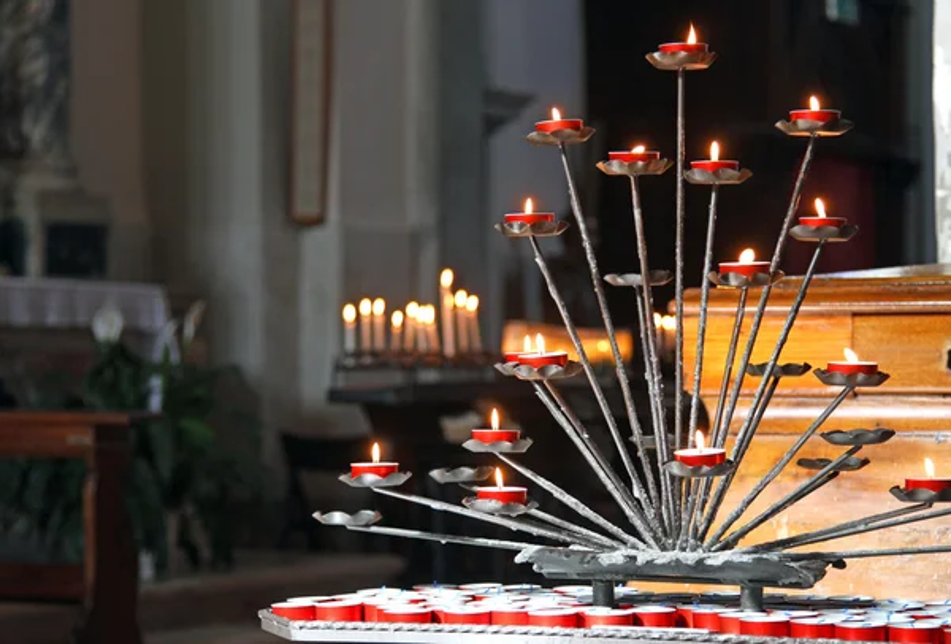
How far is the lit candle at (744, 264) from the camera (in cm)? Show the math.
Endpoints: (719, 273), (769, 261)
Actual size: about 6.5 cm
Apparent size = sqrt((769 - 719)^2 + (273 - 261)^2) = 51 px
Focal length: about 2990 px
Depth = focal length * actual size / apparent size = 2990 * 6.5 / 51 = 381.1 cm
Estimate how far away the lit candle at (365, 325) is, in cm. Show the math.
Endpoints: (365, 297), (365, 352)
Actual size: about 26.7 cm
Apparent size = 352 - 297 = 55 px
Depth = focal length * actual size / apparent size = 2990 * 26.7 / 55 = 1451.5 cm
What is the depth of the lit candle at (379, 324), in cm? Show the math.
Endpoints: (379, 297), (379, 352)
Actual size: about 26.3 cm
Apparent size = 352 - 297 = 55 px
Depth = focal length * actual size / apparent size = 2990 * 26.3 / 55 = 1429.8 cm
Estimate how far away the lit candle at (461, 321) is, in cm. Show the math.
Endpoints: (460, 289), (462, 353)
Actual size: about 30.3 cm
Apparent size = sqrt((462 - 460)^2 + (353 - 289)^2) = 64 px
Depth = focal length * actual size / apparent size = 2990 * 30.3 / 64 = 1415.6 cm
